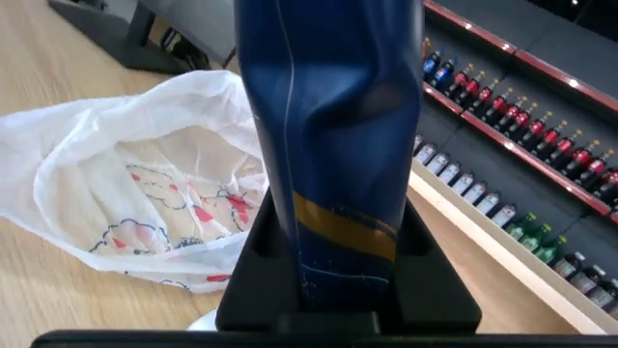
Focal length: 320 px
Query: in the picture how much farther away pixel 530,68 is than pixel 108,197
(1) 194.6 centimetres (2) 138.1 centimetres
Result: (2)
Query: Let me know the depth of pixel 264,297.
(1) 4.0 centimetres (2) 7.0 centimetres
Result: (2)
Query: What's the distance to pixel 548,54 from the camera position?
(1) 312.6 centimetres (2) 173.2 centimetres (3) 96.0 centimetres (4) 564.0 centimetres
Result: (2)
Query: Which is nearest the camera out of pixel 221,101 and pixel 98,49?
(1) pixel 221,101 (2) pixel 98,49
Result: (1)
